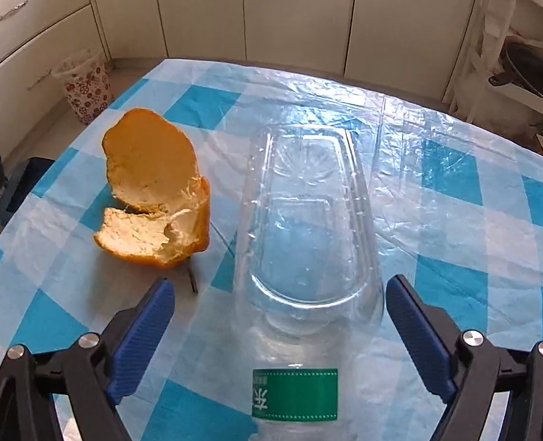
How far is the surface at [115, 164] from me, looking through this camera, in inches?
Its depth is about 6.9 inches.
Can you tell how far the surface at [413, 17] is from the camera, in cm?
About 62.4 centimeters from the camera.
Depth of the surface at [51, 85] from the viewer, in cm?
Its depth is about 83.4 centimeters.
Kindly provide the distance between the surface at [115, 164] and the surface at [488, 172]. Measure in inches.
About 11.4 inches.
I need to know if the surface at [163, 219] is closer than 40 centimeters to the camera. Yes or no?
Yes.
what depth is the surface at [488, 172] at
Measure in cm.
It's roughly 19.2 centimeters from the lens.
